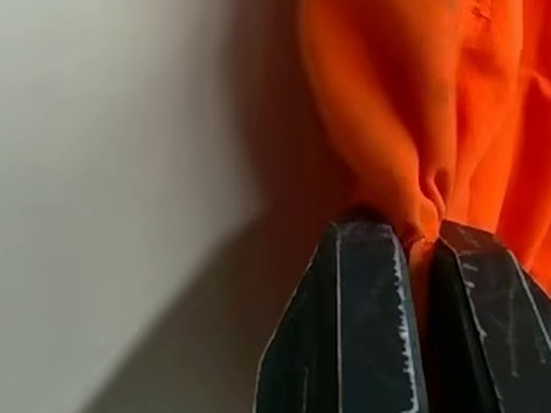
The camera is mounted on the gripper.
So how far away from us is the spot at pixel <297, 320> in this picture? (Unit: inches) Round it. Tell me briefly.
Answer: The distance from the camera to the spot at pixel <297, 320> is 3 in.
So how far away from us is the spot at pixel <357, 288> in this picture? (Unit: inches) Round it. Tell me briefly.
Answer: The distance from the camera to the spot at pixel <357, 288> is 3 in.
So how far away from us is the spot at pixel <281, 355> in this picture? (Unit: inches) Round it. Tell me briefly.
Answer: The distance from the camera to the spot at pixel <281, 355> is 3 in.
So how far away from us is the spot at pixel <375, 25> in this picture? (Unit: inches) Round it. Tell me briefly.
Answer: The distance from the camera to the spot at pixel <375, 25> is 3 in.
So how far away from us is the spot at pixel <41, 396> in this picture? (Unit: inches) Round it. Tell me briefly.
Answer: The distance from the camera to the spot at pixel <41, 396> is 3 in.
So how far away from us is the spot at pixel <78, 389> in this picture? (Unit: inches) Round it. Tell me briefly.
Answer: The distance from the camera to the spot at pixel <78, 389> is 4 in.
